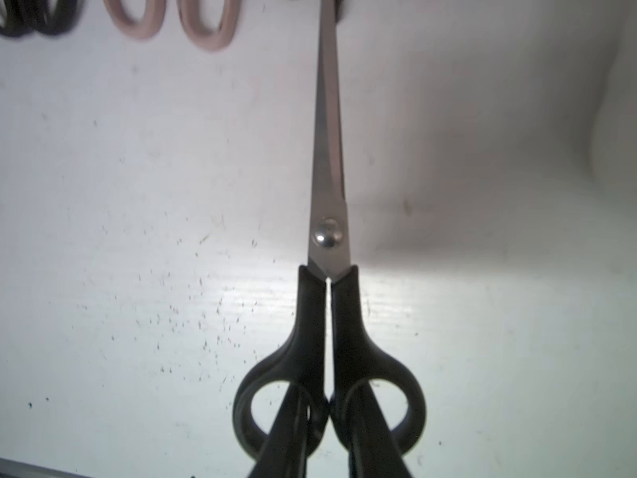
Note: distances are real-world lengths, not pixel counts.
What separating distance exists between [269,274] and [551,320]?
0.516ft

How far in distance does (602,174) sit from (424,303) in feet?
0.329

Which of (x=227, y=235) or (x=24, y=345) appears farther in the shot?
(x=24, y=345)

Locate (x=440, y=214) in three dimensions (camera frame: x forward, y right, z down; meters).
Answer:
(0.139, 0.064, -0.012)

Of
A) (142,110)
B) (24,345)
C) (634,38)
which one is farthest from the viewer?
(24,345)

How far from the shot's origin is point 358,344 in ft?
0.247

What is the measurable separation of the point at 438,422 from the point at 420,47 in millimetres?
197

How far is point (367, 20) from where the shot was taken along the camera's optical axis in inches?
5.00

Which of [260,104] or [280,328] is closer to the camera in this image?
[260,104]

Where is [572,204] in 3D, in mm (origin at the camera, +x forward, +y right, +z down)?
(129, 124, -16)

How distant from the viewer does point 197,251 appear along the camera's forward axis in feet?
0.551

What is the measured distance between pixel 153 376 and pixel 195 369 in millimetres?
36

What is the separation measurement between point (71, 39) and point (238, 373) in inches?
8.29

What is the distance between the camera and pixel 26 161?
6.91 inches

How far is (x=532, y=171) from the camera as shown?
0.128 metres

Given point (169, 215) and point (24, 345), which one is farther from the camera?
point (24, 345)

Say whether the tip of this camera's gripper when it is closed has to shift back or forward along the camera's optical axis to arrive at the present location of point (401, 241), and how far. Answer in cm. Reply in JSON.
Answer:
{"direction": "forward", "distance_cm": 5.0}

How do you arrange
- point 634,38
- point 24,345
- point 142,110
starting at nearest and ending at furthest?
point 634,38 < point 142,110 < point 24,345

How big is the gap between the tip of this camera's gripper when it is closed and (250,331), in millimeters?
91

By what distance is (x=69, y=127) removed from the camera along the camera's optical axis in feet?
0.542

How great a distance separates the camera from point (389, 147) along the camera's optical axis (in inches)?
5.39

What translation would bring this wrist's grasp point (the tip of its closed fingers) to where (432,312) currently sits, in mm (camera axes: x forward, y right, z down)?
(56, 63, -12)

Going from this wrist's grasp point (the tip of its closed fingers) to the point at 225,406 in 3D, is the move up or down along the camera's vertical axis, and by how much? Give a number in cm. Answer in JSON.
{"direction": "down", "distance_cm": 6.0}

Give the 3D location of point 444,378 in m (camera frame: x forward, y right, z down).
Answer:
(0.159, 0.075, 0.077)

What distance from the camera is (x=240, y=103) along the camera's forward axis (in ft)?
0.476

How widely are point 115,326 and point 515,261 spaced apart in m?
0.257

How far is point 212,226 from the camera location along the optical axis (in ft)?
0.534
